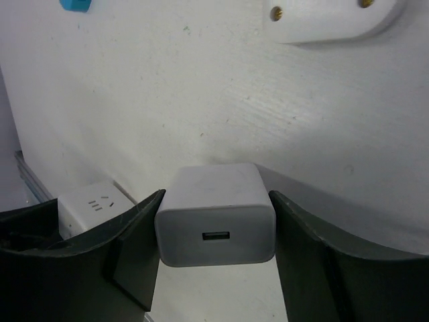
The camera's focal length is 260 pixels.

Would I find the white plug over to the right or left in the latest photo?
Right
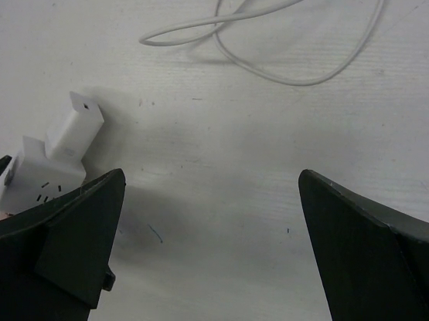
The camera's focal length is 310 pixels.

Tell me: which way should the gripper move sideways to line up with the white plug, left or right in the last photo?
Left
